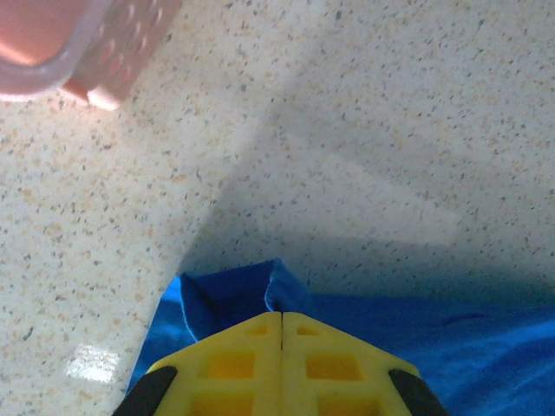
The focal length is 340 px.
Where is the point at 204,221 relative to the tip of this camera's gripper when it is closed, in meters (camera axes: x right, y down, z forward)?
(-0.042, -0.027, 0.095)

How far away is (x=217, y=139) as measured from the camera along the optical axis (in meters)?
0.18

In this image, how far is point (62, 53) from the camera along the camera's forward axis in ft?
0.31

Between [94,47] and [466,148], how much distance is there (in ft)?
0.69

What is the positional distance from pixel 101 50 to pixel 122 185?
79 mm

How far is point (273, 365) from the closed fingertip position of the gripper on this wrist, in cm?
2.9

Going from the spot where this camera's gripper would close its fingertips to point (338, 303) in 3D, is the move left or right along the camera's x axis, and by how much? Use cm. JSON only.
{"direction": "right", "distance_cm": 3.6}

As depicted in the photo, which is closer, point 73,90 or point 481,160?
point 73,90

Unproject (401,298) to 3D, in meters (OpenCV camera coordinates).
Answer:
(0.080, 0.059, 0.216)

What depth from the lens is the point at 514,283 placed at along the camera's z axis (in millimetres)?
234

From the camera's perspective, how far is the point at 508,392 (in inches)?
9.24

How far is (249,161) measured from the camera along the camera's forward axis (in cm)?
19.0

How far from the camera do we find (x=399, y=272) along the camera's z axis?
21.5cm

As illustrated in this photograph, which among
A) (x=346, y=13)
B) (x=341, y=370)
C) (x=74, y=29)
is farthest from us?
(x=346, y=13)

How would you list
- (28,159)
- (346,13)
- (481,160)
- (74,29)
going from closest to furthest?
1. (74,29)
2. (28,159)
3. (346,13)
4. (481,160)

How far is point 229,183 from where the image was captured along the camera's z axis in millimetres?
189

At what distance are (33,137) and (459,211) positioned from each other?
250mm

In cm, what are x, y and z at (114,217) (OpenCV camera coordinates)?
(-8.6, 0.5, 17.9)

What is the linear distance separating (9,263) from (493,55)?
30.6 centimetres

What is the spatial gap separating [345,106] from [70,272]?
6.98 inches

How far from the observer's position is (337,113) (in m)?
0.20

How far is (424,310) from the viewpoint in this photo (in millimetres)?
216

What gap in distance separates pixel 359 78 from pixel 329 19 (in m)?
0.04

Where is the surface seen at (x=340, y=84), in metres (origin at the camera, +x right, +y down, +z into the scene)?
(0.036, -0.071, 0.195)

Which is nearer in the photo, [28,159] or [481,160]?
[28,159]

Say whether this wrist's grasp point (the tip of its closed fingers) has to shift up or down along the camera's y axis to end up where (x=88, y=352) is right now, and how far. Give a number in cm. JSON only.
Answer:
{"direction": "down", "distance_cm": 4.5}
